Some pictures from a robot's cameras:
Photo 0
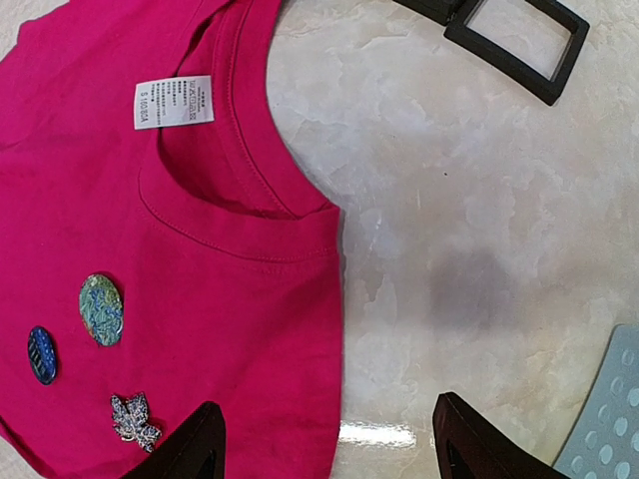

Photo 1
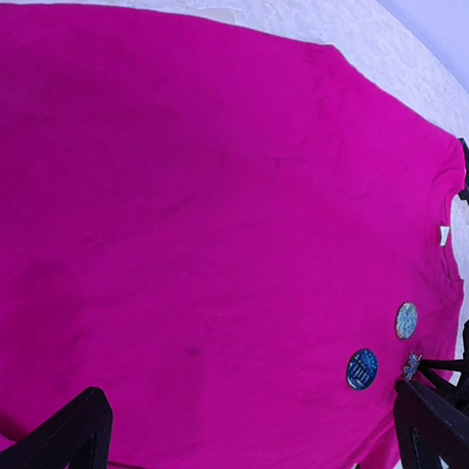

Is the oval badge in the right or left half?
right
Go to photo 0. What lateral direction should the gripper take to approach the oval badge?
left
